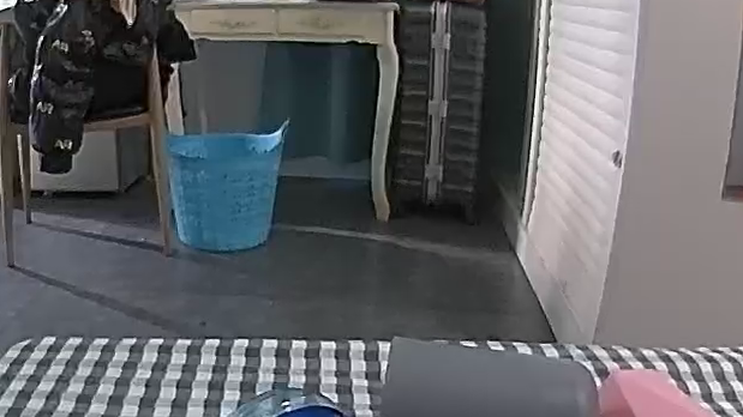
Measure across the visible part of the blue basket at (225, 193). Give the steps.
Physical size ≈ 30.2 cm
Edges: (169, 184), (276, 190)
Apparent size = sqrt((276 - 169)^2 + (190 - 184)^2) = 107 px
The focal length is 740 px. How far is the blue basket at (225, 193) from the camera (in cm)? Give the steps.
Depth = focal length * physical size / apparent size = 740 * 30.2 / 107 = 208.9 cm
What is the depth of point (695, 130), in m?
1.07
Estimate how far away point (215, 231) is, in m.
2.09
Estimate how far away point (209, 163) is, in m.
1.99
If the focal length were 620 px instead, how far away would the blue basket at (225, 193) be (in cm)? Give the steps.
Depth = focal length * physical size / apparent size = 620 * 30.2 / 107 = 175.0 cm
